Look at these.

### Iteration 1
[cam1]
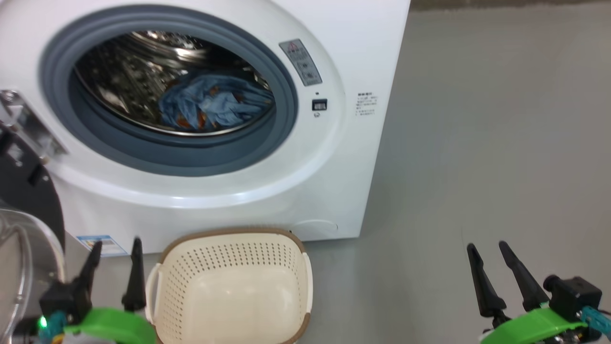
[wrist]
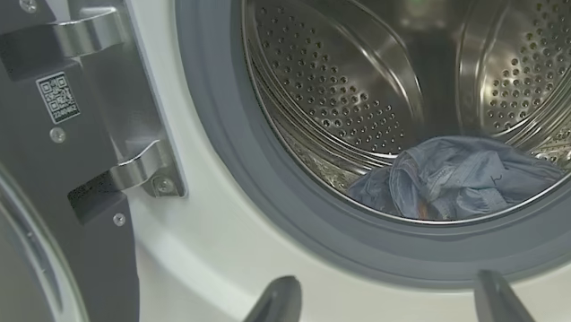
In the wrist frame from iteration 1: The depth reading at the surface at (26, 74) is 21cm.

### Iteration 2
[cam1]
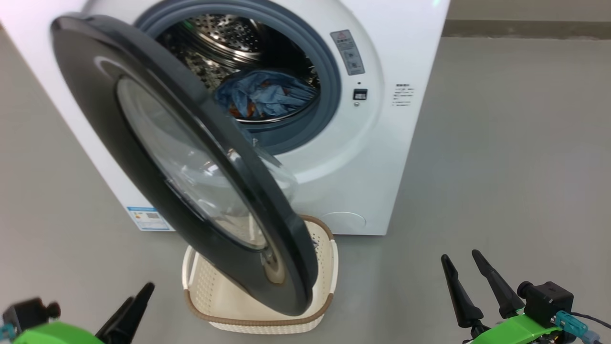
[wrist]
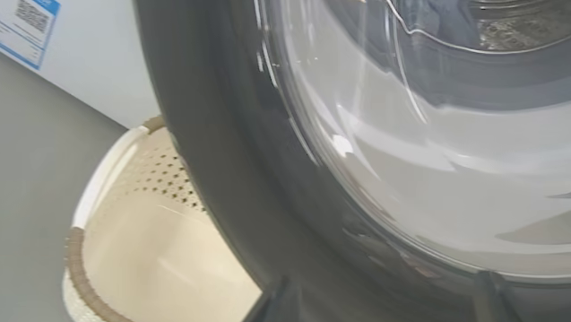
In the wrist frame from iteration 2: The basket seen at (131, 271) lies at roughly 52cm from the camera.

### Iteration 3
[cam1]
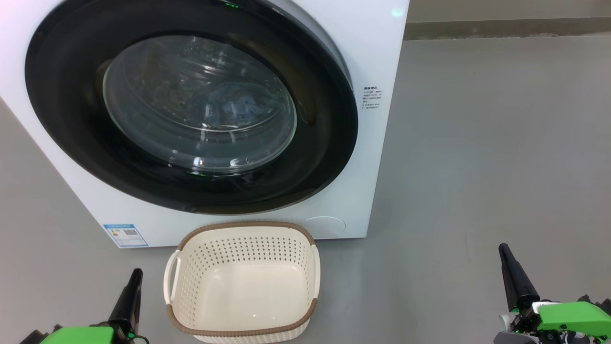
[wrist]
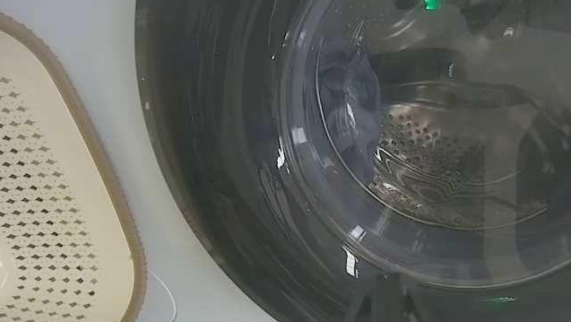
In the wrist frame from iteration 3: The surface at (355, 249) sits 38cm from the camera.
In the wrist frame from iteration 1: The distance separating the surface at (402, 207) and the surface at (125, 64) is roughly 28cm.
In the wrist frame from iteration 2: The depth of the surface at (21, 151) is 51cm.
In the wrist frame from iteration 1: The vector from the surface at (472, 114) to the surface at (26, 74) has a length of 45cm.
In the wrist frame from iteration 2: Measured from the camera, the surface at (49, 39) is 50cm away.
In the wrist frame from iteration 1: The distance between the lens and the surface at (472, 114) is 52cm.
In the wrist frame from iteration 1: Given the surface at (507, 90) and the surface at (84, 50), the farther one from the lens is the surface at (507, 90).
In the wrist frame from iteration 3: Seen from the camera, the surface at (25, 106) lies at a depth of 43cm.
